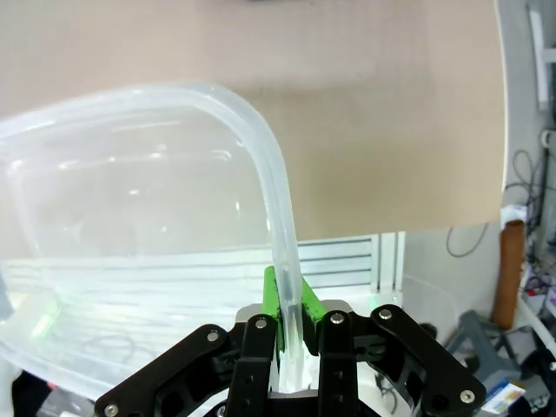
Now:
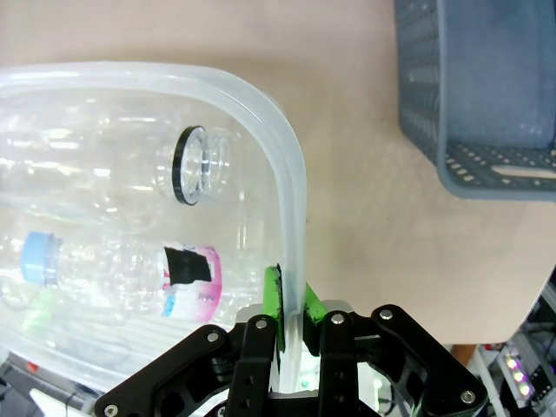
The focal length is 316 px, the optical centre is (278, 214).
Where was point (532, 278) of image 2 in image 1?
[482, 123]
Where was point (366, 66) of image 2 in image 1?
out of view
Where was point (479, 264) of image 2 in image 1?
[394, 113]
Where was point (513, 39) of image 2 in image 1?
out of view
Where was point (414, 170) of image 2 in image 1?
[265, 34]
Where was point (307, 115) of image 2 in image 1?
[161, 28]
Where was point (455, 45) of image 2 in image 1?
out of view
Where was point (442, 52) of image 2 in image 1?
out of view
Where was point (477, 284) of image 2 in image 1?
[406, 140]
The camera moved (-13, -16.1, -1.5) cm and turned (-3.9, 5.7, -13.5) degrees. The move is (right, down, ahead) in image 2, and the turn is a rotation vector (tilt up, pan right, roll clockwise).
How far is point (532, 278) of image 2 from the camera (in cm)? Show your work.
Same point in image 1: (482, 123)
Lens distortion: too large to triangulate
Depth by eye ≈ 33.2 cm
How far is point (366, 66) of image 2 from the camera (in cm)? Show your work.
Same point in image 1: out of view, so can't triangulate
Depth by eye ≈ 25.3 cm
